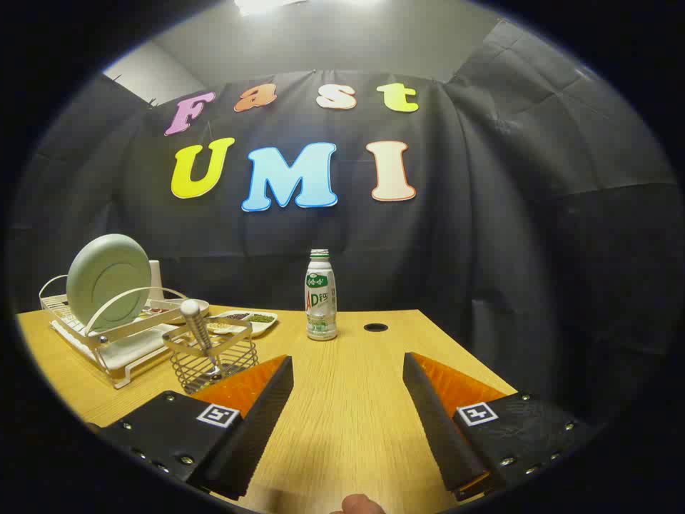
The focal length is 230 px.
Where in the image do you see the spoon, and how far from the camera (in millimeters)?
[198, 328], 145 millimeters

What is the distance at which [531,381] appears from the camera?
40.5 cm

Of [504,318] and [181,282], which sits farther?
[181,282]

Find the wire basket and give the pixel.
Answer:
(210, 360)

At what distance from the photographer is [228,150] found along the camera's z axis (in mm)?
766

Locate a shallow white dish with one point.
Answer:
(263,328)

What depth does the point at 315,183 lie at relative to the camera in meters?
0.774

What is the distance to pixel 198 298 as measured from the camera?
74.3 cm

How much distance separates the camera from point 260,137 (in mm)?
774

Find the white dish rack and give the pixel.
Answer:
(110, 335)

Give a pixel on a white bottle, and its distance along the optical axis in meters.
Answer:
(320, 295), 0.421 meters

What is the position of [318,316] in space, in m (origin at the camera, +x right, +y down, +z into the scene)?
(-0.045, 0.126, 0.419)

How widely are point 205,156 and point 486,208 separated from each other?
43.02 inches

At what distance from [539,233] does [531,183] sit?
0.606 feet

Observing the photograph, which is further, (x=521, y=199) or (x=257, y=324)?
(x=521, y=199)

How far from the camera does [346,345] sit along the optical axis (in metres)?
0.390

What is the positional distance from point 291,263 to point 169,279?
52.4cm

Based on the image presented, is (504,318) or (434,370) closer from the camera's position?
(434,370)

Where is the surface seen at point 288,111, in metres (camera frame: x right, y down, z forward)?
(-0.234, -0.702, 0.784)

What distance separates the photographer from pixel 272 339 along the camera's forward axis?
1.361 feet

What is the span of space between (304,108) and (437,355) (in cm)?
106.0

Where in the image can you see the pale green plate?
[108,281]

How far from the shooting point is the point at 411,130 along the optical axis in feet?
2.631
